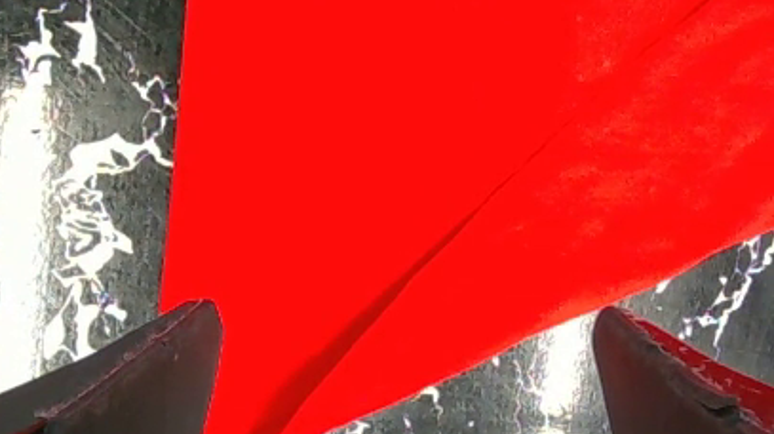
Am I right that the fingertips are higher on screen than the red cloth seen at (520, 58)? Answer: nope
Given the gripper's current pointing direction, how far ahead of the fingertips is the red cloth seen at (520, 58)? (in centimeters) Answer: 16.4 centimetres
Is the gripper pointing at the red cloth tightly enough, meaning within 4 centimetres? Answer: nope
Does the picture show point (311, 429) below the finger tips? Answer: yep
